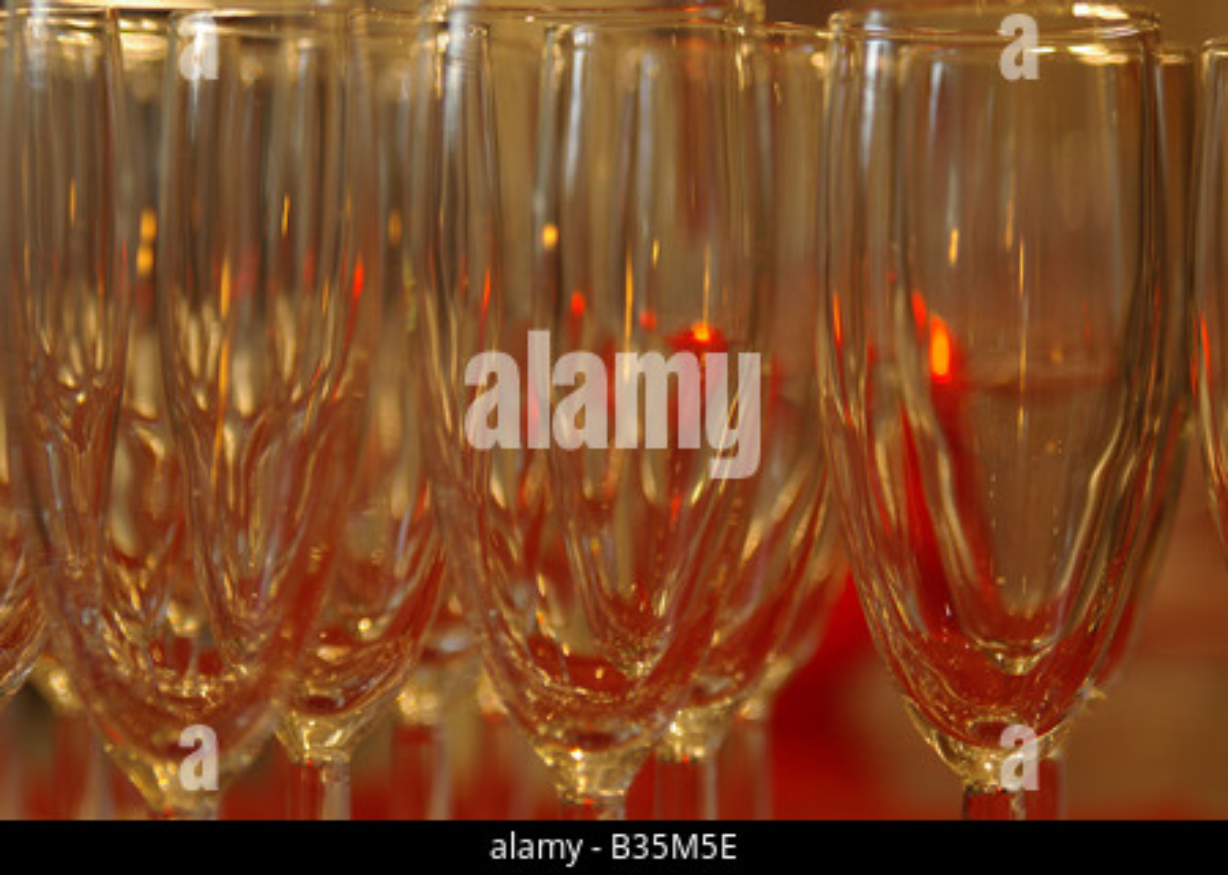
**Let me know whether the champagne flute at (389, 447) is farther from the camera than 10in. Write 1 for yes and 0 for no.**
1

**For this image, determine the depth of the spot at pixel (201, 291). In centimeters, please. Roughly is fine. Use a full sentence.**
Seen from the camera, the spot at pixel (201, 291) lies at a depth of 46cm.

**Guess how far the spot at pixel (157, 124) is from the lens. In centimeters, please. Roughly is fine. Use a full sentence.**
In this image, the depth of the spot at pixel (157, 124) is roughly 47cm.

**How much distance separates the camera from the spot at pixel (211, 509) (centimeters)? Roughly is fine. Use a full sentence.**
In camera coordinates, the spot at pixel (211, 509) has a depth of 46cm.

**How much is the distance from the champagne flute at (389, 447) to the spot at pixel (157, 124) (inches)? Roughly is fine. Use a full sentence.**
The direct distance between the champagne flute at (389, 447) and the spot at pixel (157, 124) works out to 3in.

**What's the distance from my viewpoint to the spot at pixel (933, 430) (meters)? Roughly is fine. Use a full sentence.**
Seen from the camera, the spot at pixel (933, 430) lies at a depth of 0.46m.

